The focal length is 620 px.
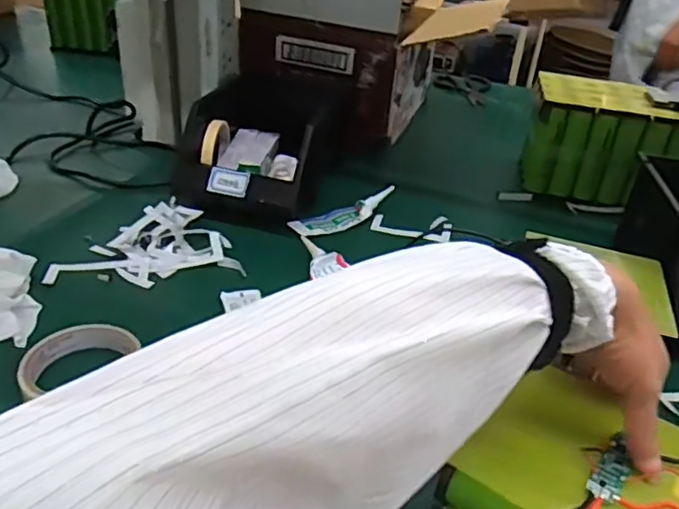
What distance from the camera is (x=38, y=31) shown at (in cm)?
159.9

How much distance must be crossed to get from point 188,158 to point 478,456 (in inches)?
20.22

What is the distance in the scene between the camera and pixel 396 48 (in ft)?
2.867

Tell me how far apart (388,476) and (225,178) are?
0.530 metres

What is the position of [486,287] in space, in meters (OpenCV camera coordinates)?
(0.070, 0.016, 0.291)

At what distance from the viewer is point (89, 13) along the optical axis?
1.282 meters

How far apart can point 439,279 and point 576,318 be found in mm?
107

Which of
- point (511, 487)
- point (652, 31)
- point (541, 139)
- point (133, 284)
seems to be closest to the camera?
point (511, 487)

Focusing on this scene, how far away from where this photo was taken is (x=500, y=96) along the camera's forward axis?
4.075 ft

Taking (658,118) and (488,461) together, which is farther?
(658,118)

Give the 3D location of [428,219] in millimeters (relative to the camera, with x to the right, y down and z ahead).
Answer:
(115, -45, 793)

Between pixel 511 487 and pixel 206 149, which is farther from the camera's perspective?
pixel 206 149

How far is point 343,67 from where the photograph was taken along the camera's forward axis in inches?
35.90

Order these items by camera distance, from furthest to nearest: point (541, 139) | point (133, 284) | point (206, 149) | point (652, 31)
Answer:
point (652, 31)
point (541, 139)
point (206, 149)
point (133, 284)

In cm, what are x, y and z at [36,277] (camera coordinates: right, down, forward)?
(-30.0, 2.3, 61.8)

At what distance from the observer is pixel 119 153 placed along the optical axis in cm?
90.3

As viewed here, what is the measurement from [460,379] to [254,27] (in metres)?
0.798

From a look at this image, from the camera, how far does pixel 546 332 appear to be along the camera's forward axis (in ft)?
1.053

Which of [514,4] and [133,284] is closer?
[133,284]

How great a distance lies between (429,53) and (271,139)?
1.359ft

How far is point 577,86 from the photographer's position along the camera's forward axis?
0.845 meters

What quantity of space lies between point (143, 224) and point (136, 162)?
0.202 m

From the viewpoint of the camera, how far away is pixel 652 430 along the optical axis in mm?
373
